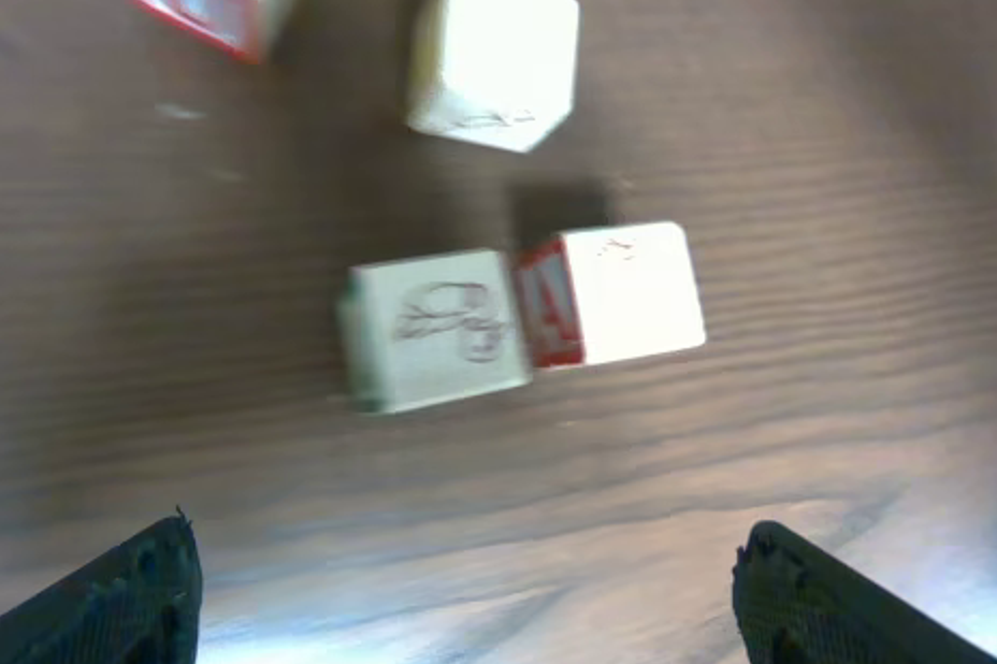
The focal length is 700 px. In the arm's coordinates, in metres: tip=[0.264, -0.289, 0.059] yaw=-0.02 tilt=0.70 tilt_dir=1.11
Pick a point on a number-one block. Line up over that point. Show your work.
Number-one block: pixel (604, 282)
Where the gripper would land: (358, 509)
Offset right in the image: about 0.046 m
Offset up in the image: about 0.051 m
Image right, in the arm's axes = (cos(yaw), sin(yaw)) = (cos(-0.02), sin(-0.02)) = (1.000, -0.020)
Image up, in the arm's axes = (-sin(yaw), cos(yaw)) = (0.020, 1.000)
Move = offset right * image right + offset up * image up = 0.046 * (1.000, -0.020) + 0.051 * (0.020, 1.000) = (0.047, 0.050) m
Goal = tip + move = (0.264, -0.289) + (0.047, 0.050) = (0.311, -0.239) m
Length of the move = sqrt(0.047^2 + 0.050^2) = 0.069 m
Lined up before moving (within 0.02 m)? 0.069 >= 0.02, so no
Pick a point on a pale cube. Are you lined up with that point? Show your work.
Pale cube: pixel (495, 48)
Where the gripper would land: (358, 509)
Offset right in the image: about 0.019 m
Offset up in the image: about 0.101 m
Image right, in the arm's axes = (cos(yaw), sin(yaw)) = (cos(-0.02), sin(-0.02)) = (1.000, -0.020)
Image up, in the arm's axes = (-sin(yaw), cos(yaw)) = (0.020, 1.000)
Move = offset right * image right + offset up * image up = 0.019 * (1.000, -0.020) + 0.101 * (0.020, 1.000) = (0.021, 0.101) m
Goal = tip + move = (0.264, -0.289) + (0.021, 0.101) = (0.285, -0.188) m
Length of the move = sqrt(0.021^2 + 0.101^2) = 0.103 m
Lined up (within 0.02 m)? 0.103 >= 0.02, so no
